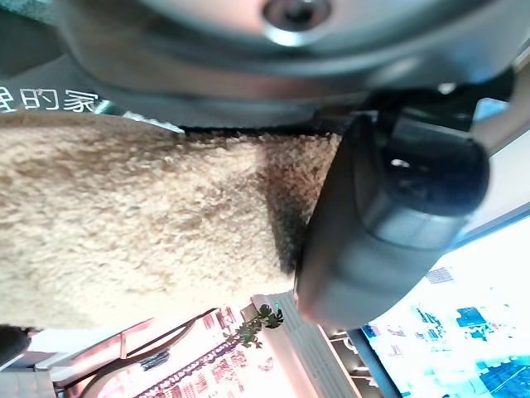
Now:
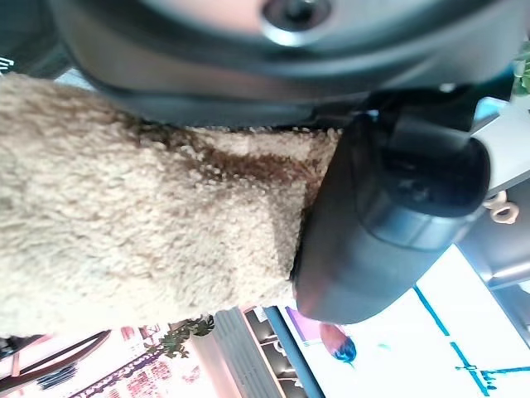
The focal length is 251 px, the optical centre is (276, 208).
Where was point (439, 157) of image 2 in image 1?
on the gripper
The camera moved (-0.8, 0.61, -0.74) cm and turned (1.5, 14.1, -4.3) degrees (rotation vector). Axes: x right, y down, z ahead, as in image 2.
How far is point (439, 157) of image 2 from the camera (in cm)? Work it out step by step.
Match in image 1: it moves with the camera, so can't triangulate
Depth by eye ≈ 6.1 cm
